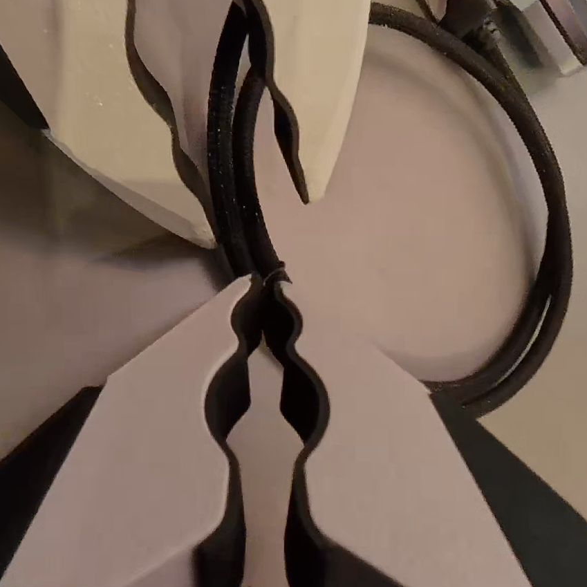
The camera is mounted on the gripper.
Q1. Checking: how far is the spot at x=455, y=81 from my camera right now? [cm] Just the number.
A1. 24.7

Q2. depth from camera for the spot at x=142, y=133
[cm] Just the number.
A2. 12.4

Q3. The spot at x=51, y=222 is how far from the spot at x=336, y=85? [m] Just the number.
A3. 0.079

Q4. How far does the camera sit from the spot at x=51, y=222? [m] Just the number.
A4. 0.144

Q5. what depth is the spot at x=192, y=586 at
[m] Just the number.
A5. 0.066

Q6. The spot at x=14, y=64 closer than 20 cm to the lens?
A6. Yes.

